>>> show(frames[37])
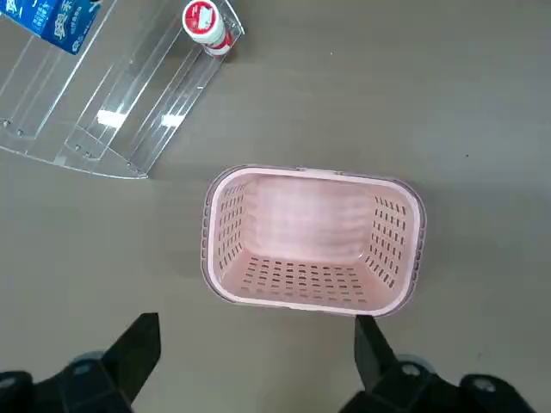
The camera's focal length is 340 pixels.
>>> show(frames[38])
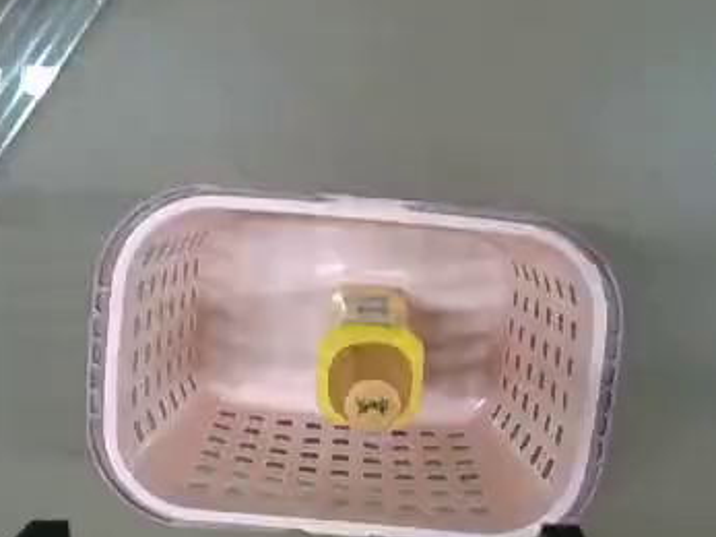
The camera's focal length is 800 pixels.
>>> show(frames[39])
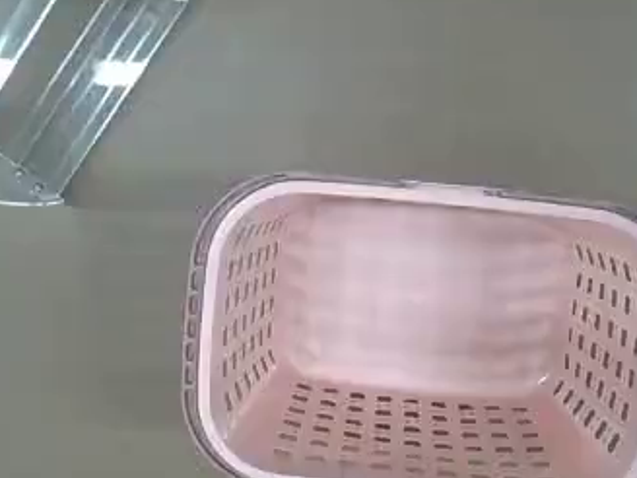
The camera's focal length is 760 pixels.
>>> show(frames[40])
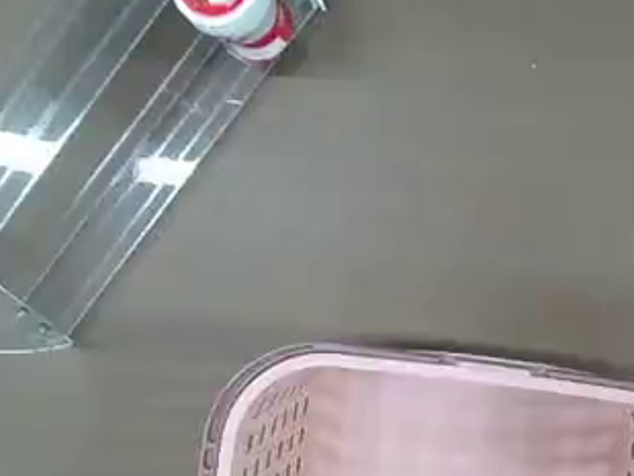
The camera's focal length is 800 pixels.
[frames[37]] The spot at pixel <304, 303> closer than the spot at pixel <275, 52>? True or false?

True.

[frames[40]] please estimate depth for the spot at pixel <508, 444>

I'd estimate 56.8 centimetres.

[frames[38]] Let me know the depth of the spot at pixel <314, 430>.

It's 60.5 centimetres away.

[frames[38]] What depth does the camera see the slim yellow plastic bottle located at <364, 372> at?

Close to 43.4 centimetres.

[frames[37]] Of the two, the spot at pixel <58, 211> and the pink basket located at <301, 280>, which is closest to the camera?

That's the pink basket located at <301, 280>.

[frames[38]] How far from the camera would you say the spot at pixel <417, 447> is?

59.4 centimetres.

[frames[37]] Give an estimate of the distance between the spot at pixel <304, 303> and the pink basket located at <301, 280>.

The distance is about 8.0 centimetres.

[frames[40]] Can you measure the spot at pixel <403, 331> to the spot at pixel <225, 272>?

14.0 centimetres

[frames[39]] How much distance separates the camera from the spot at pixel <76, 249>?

Approximately 64.5 centimetres.

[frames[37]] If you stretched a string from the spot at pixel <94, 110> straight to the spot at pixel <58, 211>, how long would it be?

roughly 20.9 centimetres

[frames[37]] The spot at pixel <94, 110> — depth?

About 60.8 centimetres.

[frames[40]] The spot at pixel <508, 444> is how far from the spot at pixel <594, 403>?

About 7.1 centimetres, straight-line.

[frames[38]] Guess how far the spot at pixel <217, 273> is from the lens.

That's 61.5 centimetres.

